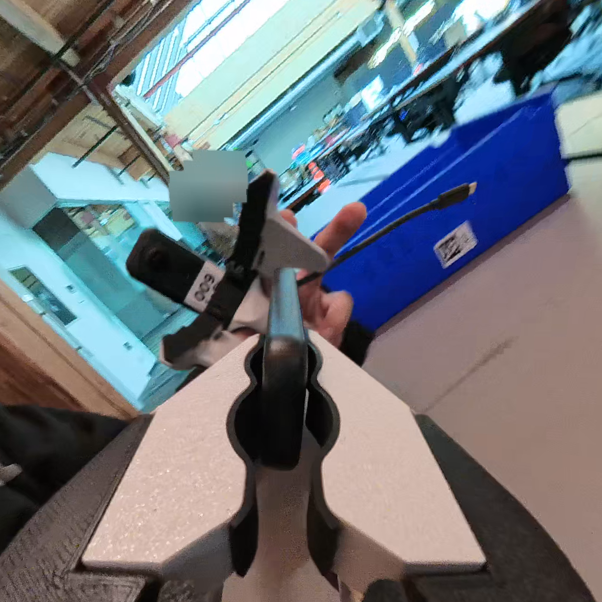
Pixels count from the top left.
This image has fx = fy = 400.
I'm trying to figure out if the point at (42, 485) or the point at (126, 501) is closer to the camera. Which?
The point at (126, 501).

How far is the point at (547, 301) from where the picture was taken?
13.0 in.

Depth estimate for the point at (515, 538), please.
2.5 in.

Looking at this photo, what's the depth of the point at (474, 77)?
189.7 in.

